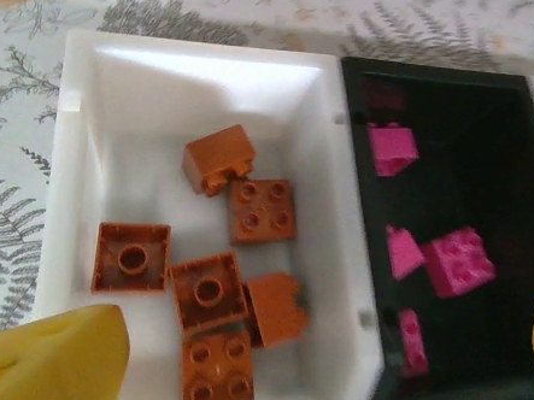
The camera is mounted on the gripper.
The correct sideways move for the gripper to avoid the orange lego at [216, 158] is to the right.
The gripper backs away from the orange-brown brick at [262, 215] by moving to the right.
